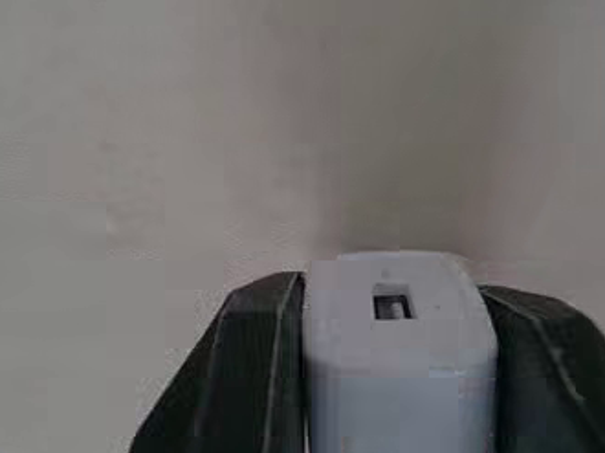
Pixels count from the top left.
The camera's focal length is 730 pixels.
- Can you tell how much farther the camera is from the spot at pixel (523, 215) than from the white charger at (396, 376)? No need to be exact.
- Roughly 3 cm.
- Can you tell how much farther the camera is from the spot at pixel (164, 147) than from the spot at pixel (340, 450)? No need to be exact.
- Roughly 3 cm.
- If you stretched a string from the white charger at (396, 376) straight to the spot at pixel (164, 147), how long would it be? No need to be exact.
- About 5 cm apart.
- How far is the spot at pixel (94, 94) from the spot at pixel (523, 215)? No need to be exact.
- Just about 7 cm.
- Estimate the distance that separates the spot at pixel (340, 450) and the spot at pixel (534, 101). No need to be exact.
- Around 6 cm.
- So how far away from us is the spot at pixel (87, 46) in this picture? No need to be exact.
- Depth: 11 cm.
